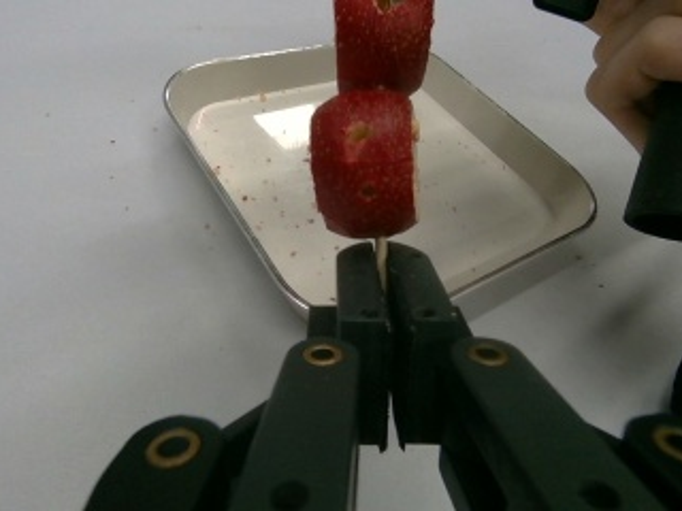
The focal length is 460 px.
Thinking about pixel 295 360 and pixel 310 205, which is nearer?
pixel 295 360

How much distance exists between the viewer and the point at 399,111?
0.269 feet

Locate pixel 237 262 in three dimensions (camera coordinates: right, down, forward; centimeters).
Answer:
(-3.7, 0.3, 16.4)

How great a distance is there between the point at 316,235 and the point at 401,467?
0.280ft

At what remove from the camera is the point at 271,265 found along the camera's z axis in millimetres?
142

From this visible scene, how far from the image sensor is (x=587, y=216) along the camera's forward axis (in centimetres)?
19.3

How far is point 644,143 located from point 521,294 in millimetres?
75

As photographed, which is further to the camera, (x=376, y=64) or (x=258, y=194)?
(x=258, y=194)

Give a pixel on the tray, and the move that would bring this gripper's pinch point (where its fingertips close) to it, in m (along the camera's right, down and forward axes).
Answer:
(497,182), offset (0.066, -0.042, 0.106)

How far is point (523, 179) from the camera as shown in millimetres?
224

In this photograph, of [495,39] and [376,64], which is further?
[495,39]

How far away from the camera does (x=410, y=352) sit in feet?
0.24

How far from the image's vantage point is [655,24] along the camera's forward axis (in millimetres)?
111

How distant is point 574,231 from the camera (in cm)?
18.2

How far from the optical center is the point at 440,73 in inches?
9.86

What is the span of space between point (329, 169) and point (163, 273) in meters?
0.10

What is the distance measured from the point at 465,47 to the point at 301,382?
0.31 m

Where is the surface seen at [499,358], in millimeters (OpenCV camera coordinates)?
(23, 15, 69)

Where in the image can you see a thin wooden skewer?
(380, 248)
